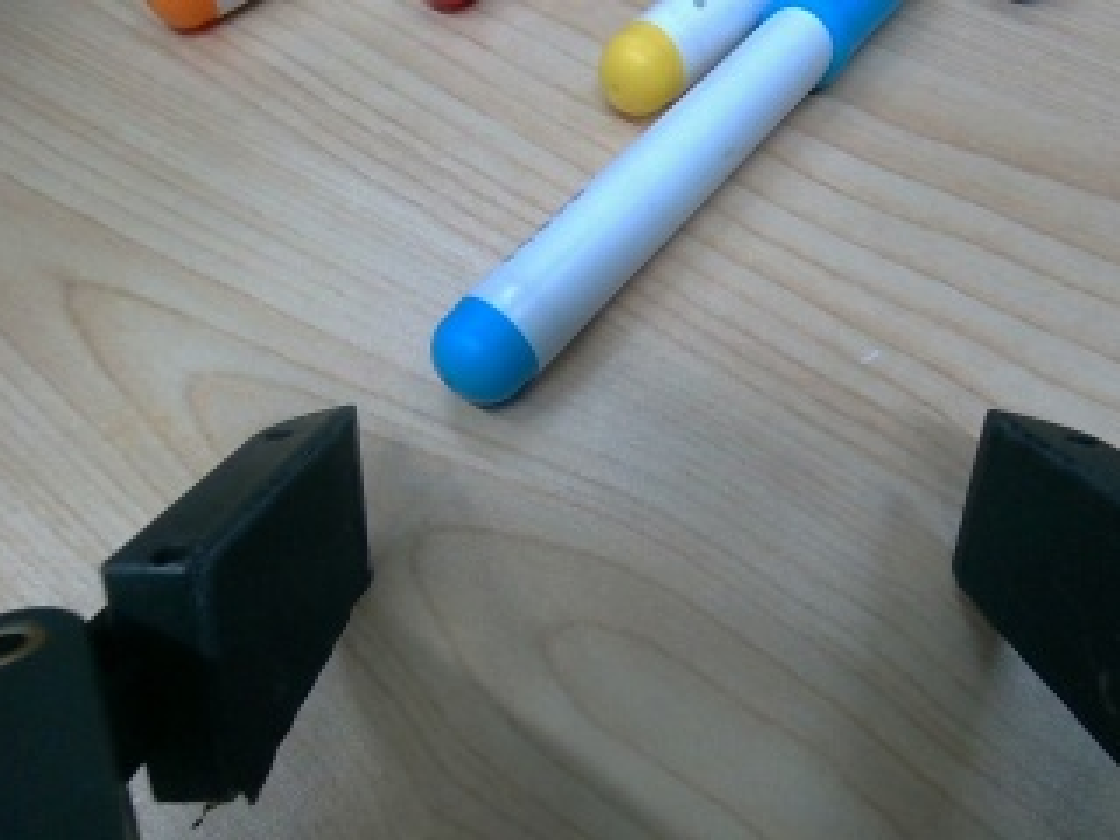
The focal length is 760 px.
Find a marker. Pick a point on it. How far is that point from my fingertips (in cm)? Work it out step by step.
Where the fingertips would meet: pixel (646, 463), depth ≈ 11.2 cm
Marker: pixel (523, 313), depth ≈ 10.5 cm
Ahead = object depth - fingertip depth = 10.5 - 11.2 = -0.7 cm
Right of the fingertips ≈ -1.8 cm
Down from the fingertips ≈ -2.1 cm
Straight-line distance = sqrt(ahead^2 + right^2 + down^2) = sqrt((-0.7)^2 + (-1.8)^2 + (-2.1)^2) = 2.9 cm
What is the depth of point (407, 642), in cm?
9.8
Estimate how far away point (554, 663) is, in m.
0.096
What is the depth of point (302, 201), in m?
0.133
